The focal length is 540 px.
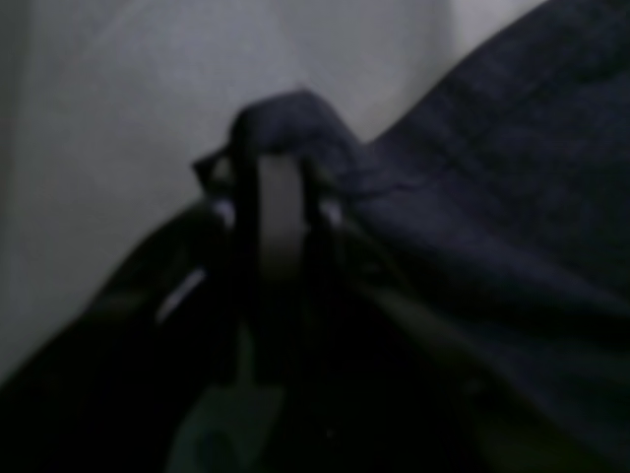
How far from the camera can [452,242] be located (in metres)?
0.20

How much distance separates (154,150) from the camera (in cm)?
19.6

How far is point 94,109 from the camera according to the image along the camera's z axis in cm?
19.7

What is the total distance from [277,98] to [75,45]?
0.299 ft

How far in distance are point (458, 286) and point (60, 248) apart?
0.14 metres

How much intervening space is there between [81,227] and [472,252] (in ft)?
0.46

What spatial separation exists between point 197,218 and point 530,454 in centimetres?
6.1

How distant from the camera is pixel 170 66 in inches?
8.21

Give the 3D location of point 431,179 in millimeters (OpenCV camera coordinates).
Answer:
(44, -22, 210)

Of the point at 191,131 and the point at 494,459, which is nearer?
the point at 494,459

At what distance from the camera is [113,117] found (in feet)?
0.65

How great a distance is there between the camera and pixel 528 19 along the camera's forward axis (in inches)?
9.60

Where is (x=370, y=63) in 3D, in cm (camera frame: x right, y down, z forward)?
(2.2, -7.2, 22.4)

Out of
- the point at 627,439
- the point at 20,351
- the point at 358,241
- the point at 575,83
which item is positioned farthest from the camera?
the point at 575,83

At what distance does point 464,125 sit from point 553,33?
67mm

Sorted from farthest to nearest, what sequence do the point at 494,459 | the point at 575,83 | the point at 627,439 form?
the point at 575,83
the point at 627,439
the point at 494,459

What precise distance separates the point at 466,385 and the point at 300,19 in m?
0.20

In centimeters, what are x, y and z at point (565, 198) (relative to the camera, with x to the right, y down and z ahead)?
(9.6, -1.5, 21.7)

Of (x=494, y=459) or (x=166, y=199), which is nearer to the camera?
(x=494, y=459)

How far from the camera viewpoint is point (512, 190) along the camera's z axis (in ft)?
0.70

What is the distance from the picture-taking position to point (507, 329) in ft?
0.65

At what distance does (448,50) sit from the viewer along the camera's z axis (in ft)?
0.76

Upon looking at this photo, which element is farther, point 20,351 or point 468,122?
point 468,122
